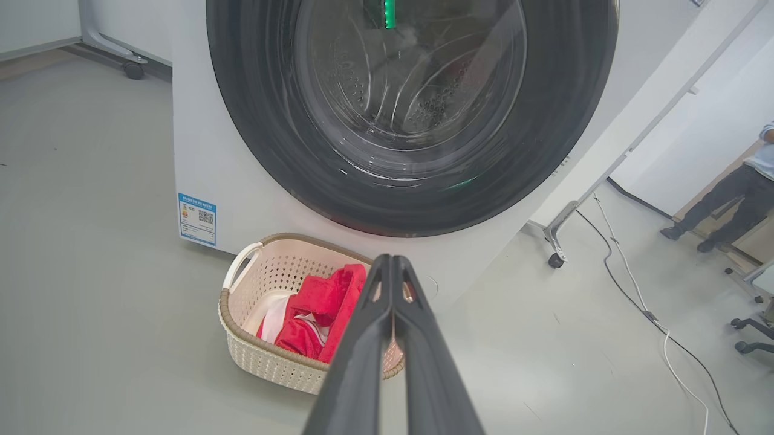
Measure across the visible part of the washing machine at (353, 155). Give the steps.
Physical size ~ 54.9 cm
Edges: (175, 155), (567, 155)
Size in the image = 567 - 175 = 392 px
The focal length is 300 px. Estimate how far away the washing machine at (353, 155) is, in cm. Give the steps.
Depth = focal length * physical size / size in the image = 300 * 54.9 / 392 = 42.0 cm
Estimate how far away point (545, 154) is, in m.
0.378
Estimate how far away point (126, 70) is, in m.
0.805
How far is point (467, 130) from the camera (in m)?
0.416
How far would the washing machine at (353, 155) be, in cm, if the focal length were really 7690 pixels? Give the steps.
Depth = focal length * physical size / size in the image = 7690 * 54.9 / 392 = 1077.0 cm
